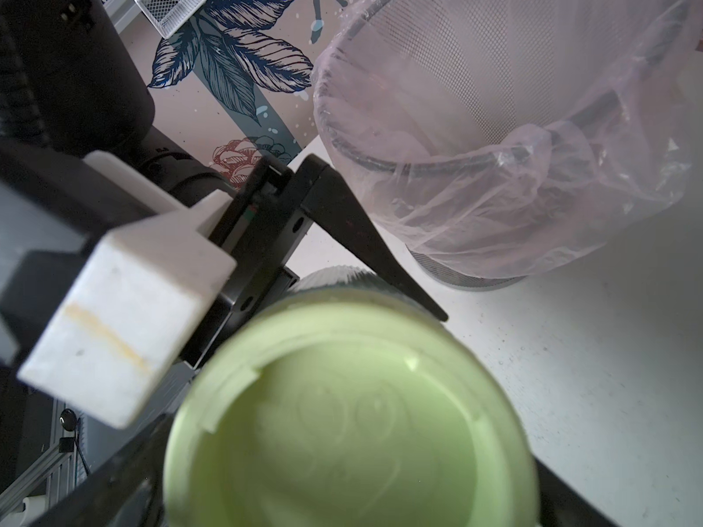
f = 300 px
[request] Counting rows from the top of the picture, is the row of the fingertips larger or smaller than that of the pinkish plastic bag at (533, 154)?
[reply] Larger.
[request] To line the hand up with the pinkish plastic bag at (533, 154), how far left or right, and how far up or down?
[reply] 0.114 m to the right, then 0.064 m up.
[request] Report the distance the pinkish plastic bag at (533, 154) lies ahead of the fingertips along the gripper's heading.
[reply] Roughly 0.105 m.
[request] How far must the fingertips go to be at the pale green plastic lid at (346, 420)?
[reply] Roughly 0.030 m.
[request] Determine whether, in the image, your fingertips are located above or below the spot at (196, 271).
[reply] Below.
